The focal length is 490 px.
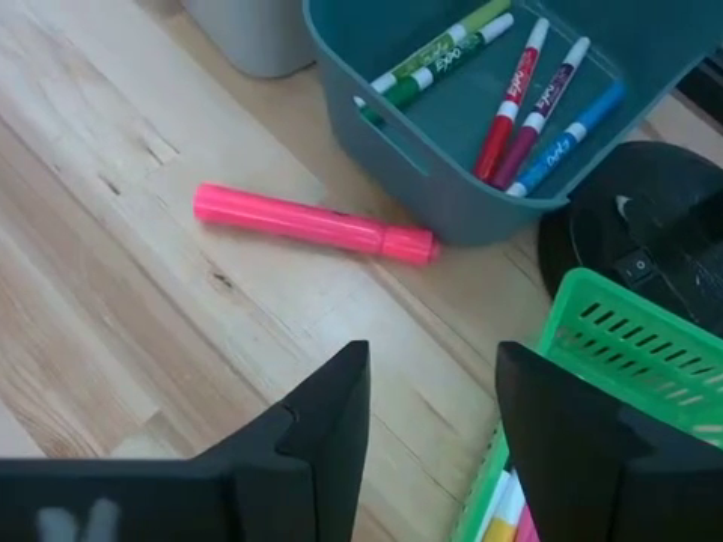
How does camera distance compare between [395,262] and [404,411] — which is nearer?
[404,411]

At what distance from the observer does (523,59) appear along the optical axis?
29.1 centimetres

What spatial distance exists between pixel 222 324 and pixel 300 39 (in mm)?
154

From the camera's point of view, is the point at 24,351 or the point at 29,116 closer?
the point at 24,351

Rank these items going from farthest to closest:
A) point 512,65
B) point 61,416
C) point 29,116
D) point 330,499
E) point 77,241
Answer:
point 512,65
point 29,116
point 77,241
point 61,416
point 330,499

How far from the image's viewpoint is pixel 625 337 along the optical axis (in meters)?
0.216

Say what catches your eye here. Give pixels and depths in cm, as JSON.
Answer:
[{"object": "pink marker", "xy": [314, 223], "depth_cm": 23.8}, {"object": "green basket", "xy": [657, 375], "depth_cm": 22.5}]

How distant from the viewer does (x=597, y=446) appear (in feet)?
0.205

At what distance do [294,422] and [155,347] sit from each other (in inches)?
7.02

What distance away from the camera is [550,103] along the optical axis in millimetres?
279

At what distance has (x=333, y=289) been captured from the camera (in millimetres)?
242

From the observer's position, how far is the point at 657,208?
238mm

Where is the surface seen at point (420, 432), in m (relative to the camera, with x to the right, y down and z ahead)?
(0.027, 0.074, 0.221)

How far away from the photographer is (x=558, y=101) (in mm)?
289

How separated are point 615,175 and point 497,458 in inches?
6.26

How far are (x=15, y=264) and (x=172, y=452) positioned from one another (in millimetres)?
116

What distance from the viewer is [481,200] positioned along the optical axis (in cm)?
19.1

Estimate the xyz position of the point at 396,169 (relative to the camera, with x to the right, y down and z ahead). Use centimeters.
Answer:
(1.7, -4.6, 22.4)
